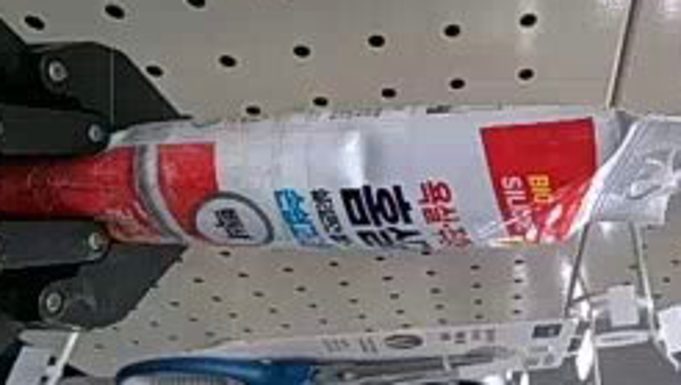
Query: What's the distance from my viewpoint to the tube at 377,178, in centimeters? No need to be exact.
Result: 11 cm
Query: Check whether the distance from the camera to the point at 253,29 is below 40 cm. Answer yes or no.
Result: yes
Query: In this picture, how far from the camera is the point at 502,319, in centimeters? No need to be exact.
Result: 46 cm
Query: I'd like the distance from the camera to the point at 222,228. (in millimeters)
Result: 123 mm
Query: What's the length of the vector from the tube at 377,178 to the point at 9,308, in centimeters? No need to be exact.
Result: 7 cm
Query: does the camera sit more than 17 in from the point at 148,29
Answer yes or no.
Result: no
